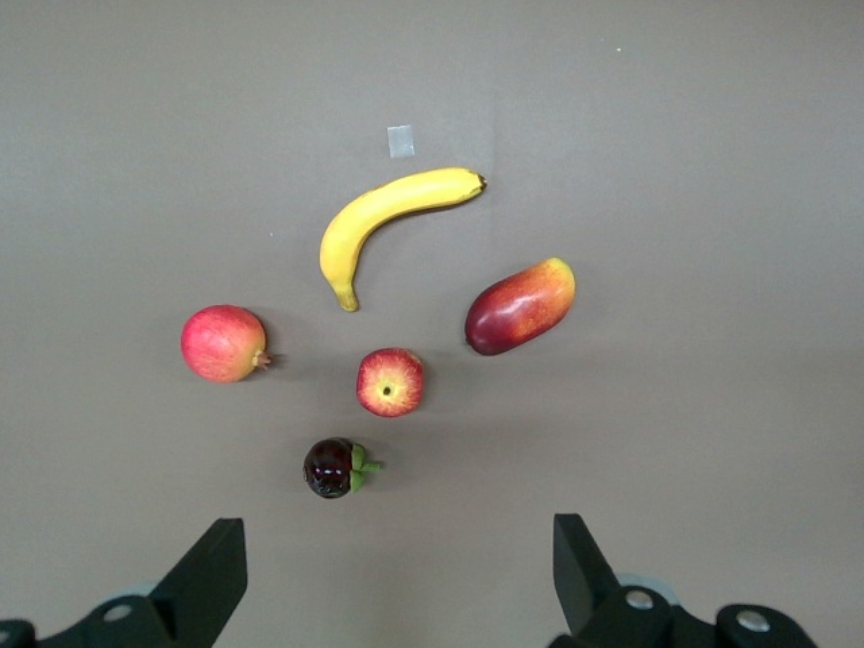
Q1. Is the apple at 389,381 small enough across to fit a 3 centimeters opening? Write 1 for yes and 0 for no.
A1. 0

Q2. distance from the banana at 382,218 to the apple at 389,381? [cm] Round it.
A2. ~16 centimeters

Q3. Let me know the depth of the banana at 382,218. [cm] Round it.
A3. ~51 centimeters

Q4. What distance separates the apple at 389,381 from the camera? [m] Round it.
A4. ~0.50 meters

